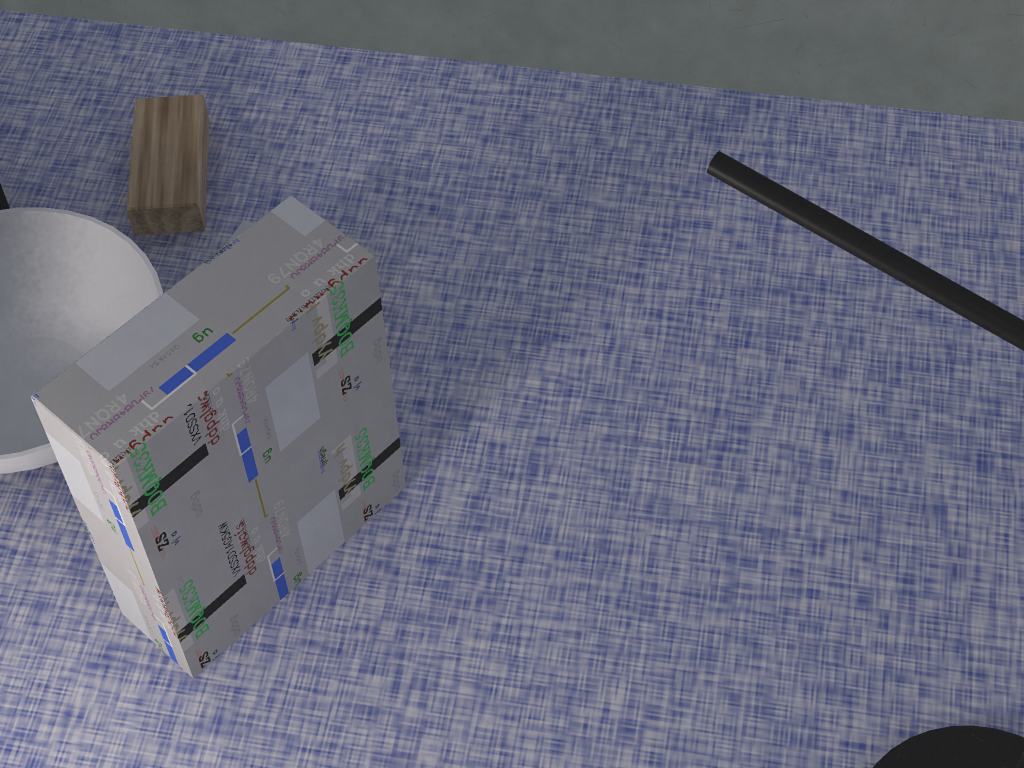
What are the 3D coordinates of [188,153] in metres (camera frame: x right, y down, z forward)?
(-0.212, -0.151, 1.154)

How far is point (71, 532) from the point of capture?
40.11 inches

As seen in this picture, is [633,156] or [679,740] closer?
[679,740]

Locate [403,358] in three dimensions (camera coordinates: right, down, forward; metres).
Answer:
(-0.067, -0.016, 1.087)

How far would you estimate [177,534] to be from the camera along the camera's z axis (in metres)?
0.865

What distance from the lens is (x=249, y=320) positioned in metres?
0.838

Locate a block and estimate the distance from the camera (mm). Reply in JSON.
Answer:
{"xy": [168, 165], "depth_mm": 1149}

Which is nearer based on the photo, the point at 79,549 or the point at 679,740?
the point at 679,740

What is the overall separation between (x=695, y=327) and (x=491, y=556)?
0.205m

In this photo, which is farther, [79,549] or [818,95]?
[818,95]

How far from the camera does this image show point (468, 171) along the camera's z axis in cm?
117.6

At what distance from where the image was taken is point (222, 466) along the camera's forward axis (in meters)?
0.861

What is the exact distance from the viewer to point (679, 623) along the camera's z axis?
97.5cm

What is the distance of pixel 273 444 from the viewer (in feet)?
2.910

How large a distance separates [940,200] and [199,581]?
551 mm

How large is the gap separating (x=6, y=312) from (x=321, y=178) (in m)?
0.223

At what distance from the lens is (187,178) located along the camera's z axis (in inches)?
44.94

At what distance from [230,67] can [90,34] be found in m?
0.110
